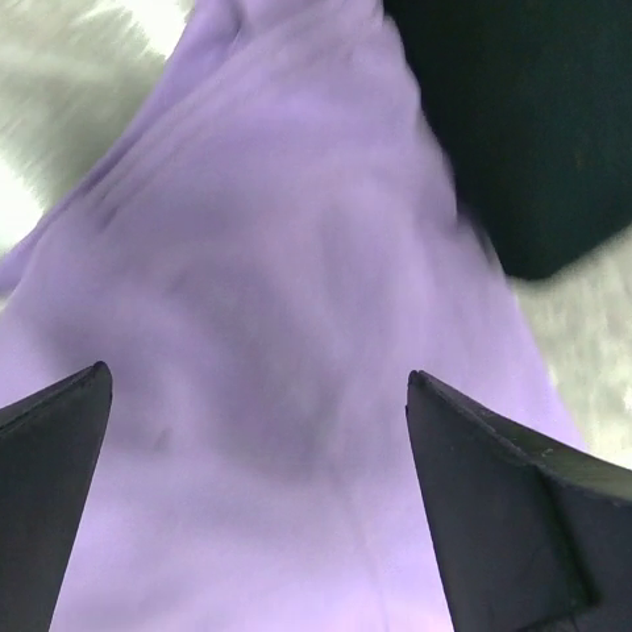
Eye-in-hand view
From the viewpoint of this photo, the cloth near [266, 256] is 162 mm away.
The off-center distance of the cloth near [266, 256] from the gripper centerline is 2 mm to the right.
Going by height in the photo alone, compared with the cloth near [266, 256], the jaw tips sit lower.
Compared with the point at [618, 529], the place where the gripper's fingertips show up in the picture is higher.
